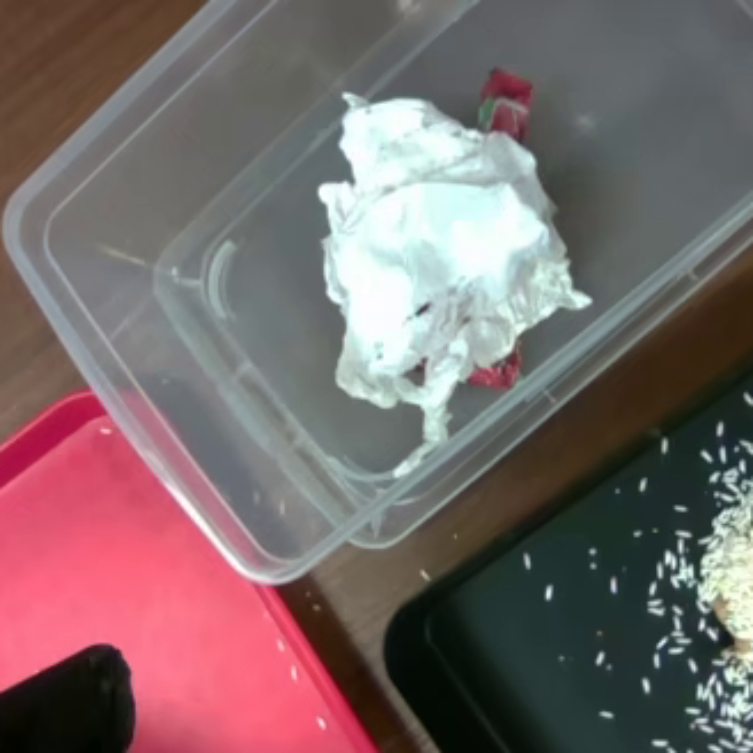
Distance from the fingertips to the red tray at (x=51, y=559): 372 mm.
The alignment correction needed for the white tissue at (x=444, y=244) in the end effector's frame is 20 mm to the left and 5 mm up.
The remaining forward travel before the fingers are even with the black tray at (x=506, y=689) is 192 mm.
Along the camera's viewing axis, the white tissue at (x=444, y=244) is 312 mm out.
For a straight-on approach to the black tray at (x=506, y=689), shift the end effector 8 mm to the right and 193 mm down.
